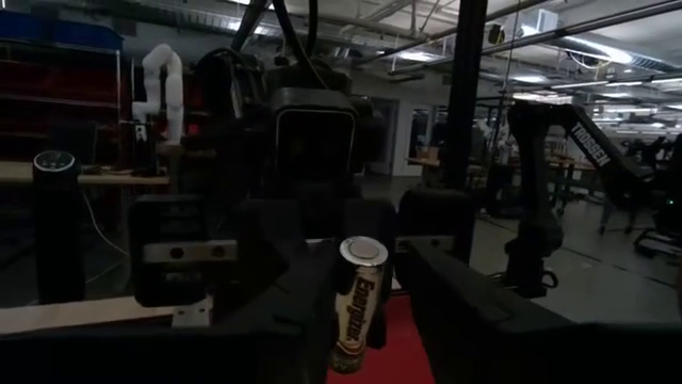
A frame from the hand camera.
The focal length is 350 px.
What's the 3D distance the spot at pixel column 278, row 128 to the spot at pixel column 331, row 18? Roughly is fine.

That's roughly 5.1 meters.

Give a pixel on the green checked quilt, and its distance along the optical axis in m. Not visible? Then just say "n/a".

n/a

Figure out whether the spot at pixel column 628, row 281 or the spot at pixel column 201, row 201 is nearer the camera.

The spot at pixel column 201, row 201 is closer to the camera.

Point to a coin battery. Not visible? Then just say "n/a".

n/a

I want to know how far the Energizer battery is from the camera. Roughly is fine. Not visible? Then just say "n/a".

The camera is 0.1 meters from the Energizer battery.

